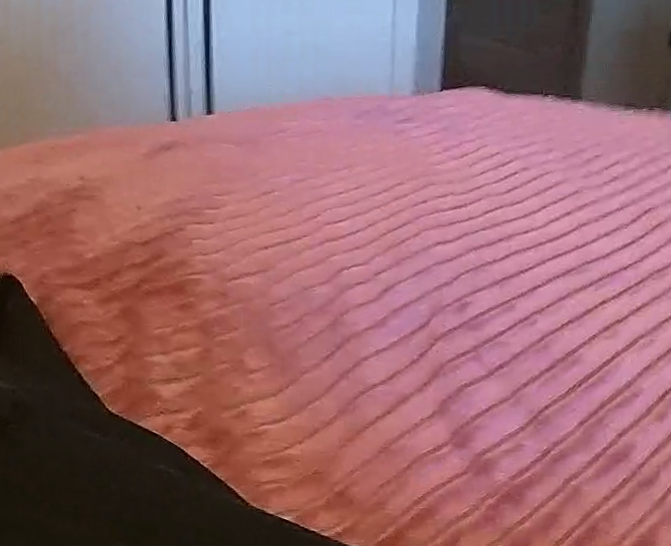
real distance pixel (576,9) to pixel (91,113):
177.5 centimeters.
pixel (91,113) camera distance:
119.8 centimeters.
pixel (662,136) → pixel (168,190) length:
38.3 centimeters.
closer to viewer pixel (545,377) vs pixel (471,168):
Pixel (545,377).
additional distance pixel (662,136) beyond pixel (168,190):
16.0 centimeters.
